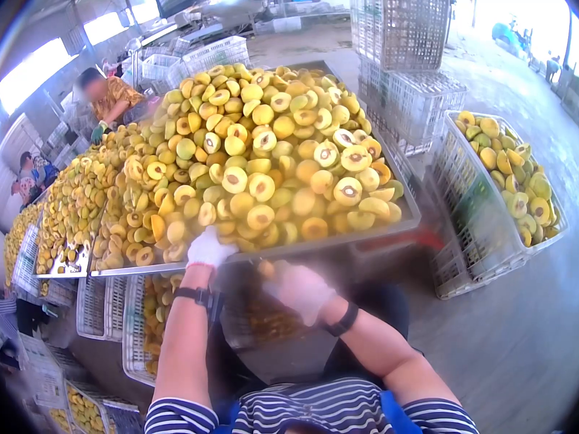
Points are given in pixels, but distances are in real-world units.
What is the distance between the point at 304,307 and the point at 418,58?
1025 millimetres

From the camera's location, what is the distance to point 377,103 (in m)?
0.997

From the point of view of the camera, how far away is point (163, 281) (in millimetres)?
800

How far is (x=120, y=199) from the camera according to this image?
0.766 metres

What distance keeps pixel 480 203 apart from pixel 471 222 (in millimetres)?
81

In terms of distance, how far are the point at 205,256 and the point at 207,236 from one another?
0.206ft

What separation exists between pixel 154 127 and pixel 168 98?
0.117m

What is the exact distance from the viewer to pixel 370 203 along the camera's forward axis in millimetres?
479

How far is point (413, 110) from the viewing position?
2.422ft

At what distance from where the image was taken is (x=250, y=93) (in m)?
0.643

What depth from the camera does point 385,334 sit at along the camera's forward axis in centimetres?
30.8

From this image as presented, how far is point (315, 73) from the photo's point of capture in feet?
2.976

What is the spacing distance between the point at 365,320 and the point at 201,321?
30.1 cm

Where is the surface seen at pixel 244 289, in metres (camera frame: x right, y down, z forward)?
(-0.180, 0.290, 0.845)

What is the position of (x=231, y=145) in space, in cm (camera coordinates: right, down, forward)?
(-17.5, -21.4, 62.8)

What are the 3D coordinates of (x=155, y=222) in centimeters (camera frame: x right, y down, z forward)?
(-38.2, 1.7, 54.9)

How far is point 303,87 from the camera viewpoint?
2.089ft

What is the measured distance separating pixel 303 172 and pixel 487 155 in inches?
21.87
